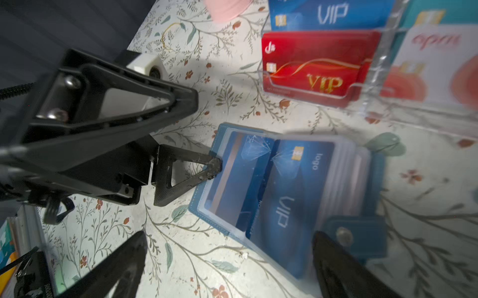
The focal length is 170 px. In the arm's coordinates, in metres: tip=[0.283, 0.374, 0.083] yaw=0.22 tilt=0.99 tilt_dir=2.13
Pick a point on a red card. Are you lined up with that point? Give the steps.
Red card: pixel (316, 62)
Going straight down, the gripper lands at: (255, 237)
Gap right in the image ≈ 0.071 m
Gap up in the image ≈ 0.126 m
Image right, in the arm's axes = (cos(yaw), sin(yaw)) = (cos(0.22), sin(0.22)) = (0.976, 0.218)
Image up, in the arm's axes = (-sin(yaw), cos(yaw)) = (-0.218, 0.976)
Move = gap right × image right + gap up × image up = 0.071 × (0.976, 0.218) + 0.126 × (-0.218, 0.976) = (0.042, 0.138) m
New position = tip + move = (0.283, 0.374) + (0.042, 0.138) = (0.325, 0.512) m
Length of the move = √(0.042² + 0.138²) = 0.144 m
Lined up (within 0.02 m)? 0.144 ≥ 0.02, so no
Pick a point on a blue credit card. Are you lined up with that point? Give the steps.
Blue credit card: pixel (294, 15)
Going straight down, the gripper lands at: (255, 237)
Gap right in the image ≈ 0.062 m
Gap up in the image ≈ 0.162 m
Image right, in the arm's axes = (cos(yaw), sin(yaw)) = (cos(0.22), sin(0.22)) = (0.976, 0.218)
Image up, in the arm's axes = (-sin(yaw), cos(yaw)) = (-0.218, 0.976)
Move = gap right × image right + gap up × image up = 0.062 × (0.976, 0.218) + 0.162 × (-0.218, 0.976) = (0.025, 0.172) m
New position = tip + move = (0.283, 0.374) + (0.025, 0.172) = (0.308, 0.546) m
Length of the move = √(0.025² + 0.172²) = 0.174 m
Lined up (within 0.02 m)? 0.174 ≥ 0.02, so no
